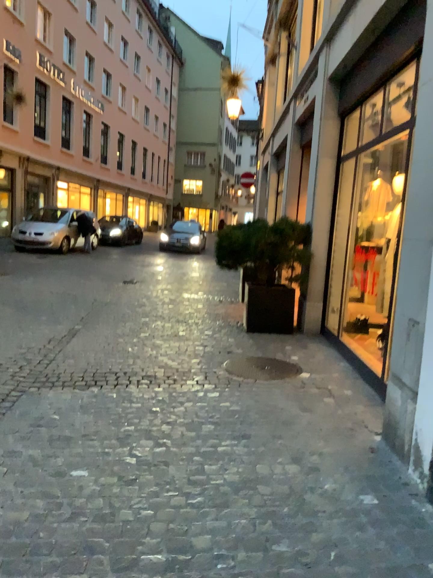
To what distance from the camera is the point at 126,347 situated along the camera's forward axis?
16.2 ft

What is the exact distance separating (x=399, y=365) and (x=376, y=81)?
2.82 metres

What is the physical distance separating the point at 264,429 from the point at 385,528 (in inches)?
43.6

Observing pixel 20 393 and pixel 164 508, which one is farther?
pixel 20 393

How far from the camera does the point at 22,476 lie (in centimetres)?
243

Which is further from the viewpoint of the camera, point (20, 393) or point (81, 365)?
point (81, 365)

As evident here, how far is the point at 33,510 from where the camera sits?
2.15 metres

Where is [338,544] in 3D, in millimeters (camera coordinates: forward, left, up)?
(2002, -512, -1091)

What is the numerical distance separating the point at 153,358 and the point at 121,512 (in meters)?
2.47

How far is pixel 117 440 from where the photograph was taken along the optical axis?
2.88 metres

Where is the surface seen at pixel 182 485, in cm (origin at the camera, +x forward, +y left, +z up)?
(240, 17, -102)

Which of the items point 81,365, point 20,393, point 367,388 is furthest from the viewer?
point 81,365

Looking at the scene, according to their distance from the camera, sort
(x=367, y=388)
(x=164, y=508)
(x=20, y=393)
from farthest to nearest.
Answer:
(x=367, y=388), (x=20, y=393), (x=164, y=508)

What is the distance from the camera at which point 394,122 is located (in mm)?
3947

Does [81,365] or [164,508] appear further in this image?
[81,365]

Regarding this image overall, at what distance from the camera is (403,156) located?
370 cm

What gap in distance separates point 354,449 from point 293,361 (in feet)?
5.94

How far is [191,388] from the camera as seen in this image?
12.7ft

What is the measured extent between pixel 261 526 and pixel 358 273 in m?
3.16

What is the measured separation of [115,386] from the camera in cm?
384

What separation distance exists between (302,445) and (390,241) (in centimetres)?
178

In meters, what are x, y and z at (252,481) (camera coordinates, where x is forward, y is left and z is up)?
(2.47, -0.19, -1.02)

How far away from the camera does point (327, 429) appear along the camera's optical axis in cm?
317
